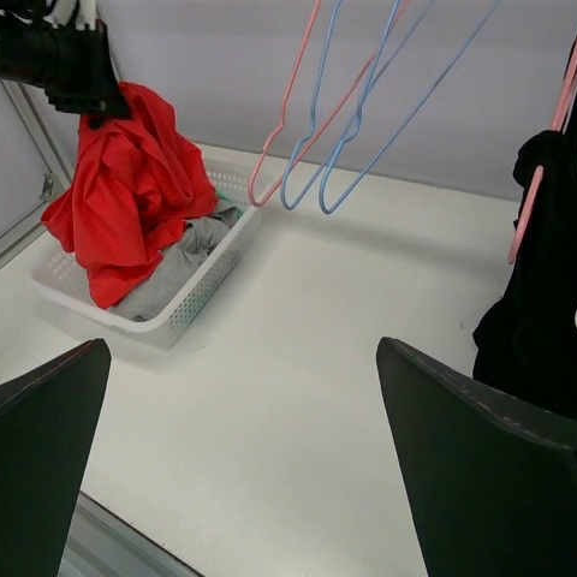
(1) Find the left/right offset of the black garment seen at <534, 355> relative to the tips of the gripper.
Solution: 28.4 cm to the right
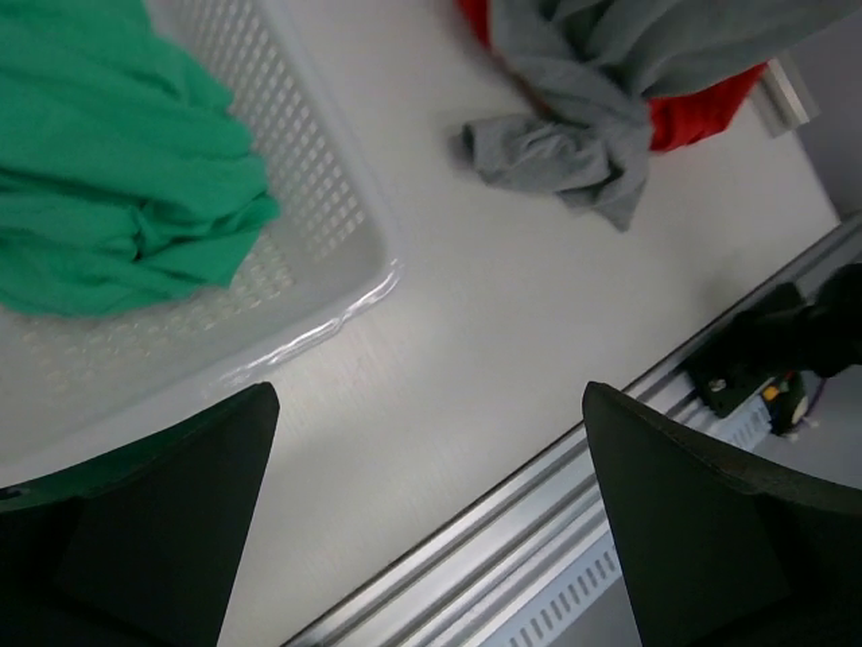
(2) Find the left/right offset of the grey cloth seen at <590, 57> relative to the tips of the gripper.
Solution: 14.0 cm to the right
